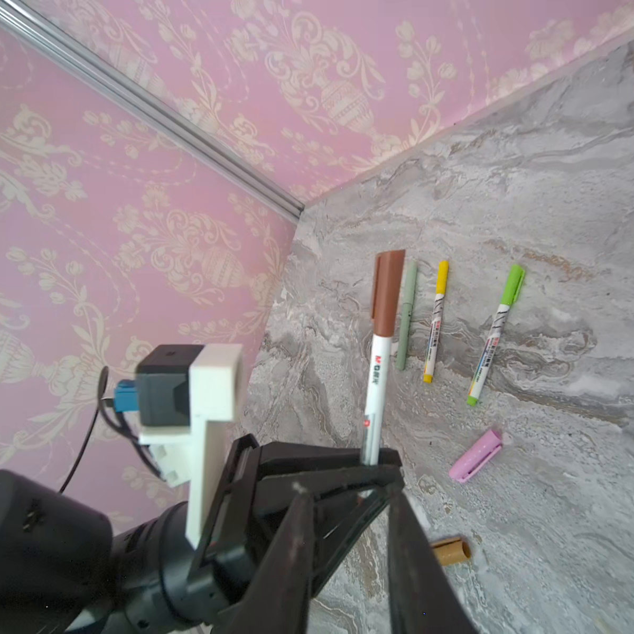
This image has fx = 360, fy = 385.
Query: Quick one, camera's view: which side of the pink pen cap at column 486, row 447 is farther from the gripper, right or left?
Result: right
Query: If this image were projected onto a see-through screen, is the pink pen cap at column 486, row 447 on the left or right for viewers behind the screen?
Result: left
